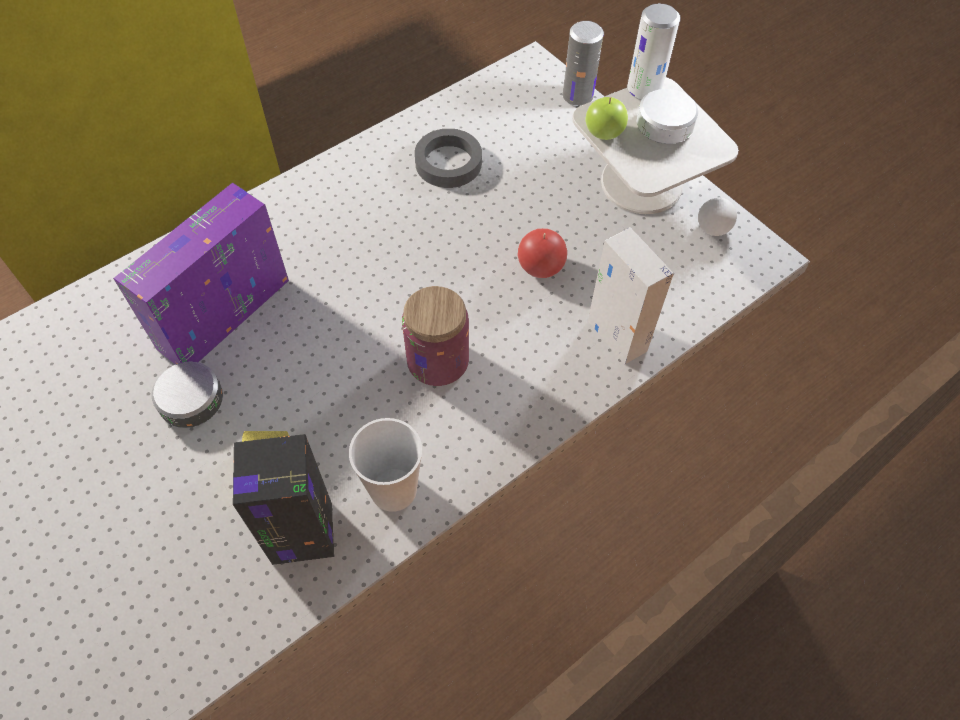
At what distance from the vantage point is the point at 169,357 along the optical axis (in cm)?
113.1

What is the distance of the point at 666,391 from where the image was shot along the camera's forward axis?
2.098m

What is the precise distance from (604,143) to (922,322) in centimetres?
143.0

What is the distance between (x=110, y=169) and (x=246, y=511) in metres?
1.486

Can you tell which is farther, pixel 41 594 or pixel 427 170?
pixel 427 170

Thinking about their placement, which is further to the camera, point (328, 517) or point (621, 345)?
point (621, 345)

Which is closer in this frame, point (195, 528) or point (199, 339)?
point (195, 528)

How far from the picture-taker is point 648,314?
41.62 inches

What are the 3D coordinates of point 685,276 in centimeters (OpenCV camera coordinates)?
(30.3, -12.3, 122.6)

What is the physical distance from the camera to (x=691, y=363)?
2.142 metres

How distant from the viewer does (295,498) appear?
0.838m

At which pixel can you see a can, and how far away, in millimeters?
(667, 116), 1195 millimeters

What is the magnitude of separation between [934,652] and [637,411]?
816 mm

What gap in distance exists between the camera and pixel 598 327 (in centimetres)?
116.1

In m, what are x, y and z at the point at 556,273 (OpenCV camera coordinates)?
(0.111, -0.125, 1.201)

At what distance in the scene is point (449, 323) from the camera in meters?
1.031

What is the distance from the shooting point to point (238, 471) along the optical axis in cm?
84.8

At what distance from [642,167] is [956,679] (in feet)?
4.388
